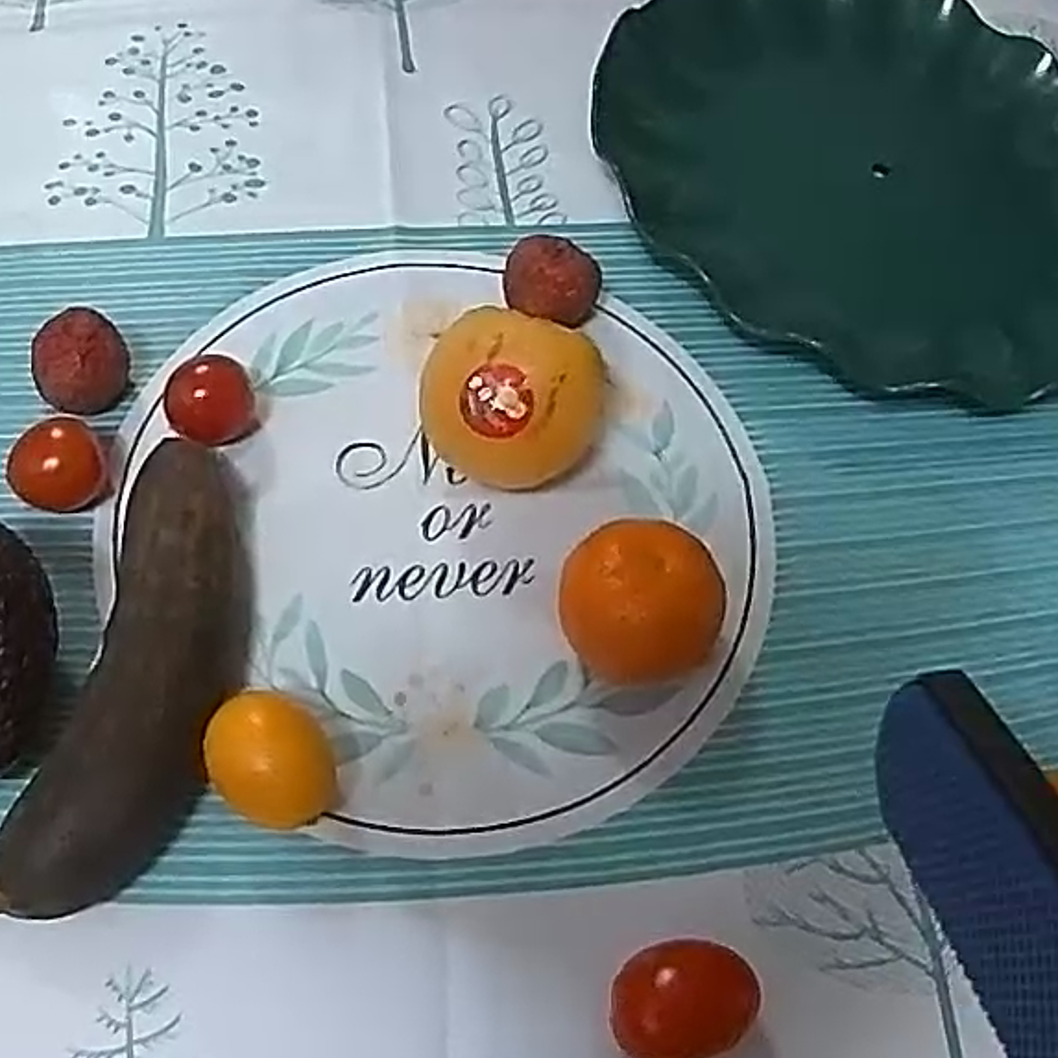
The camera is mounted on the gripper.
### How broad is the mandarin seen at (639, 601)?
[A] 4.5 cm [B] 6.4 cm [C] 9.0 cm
A

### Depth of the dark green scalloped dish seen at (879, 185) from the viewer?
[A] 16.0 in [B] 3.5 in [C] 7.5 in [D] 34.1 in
A

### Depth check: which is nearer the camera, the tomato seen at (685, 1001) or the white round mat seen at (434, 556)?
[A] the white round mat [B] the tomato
B

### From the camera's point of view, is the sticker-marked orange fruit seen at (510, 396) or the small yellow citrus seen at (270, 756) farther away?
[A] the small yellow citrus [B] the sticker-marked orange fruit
B

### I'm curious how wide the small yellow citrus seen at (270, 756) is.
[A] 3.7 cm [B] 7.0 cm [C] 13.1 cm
A

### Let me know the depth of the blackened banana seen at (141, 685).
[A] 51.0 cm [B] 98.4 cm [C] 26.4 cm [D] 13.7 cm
C

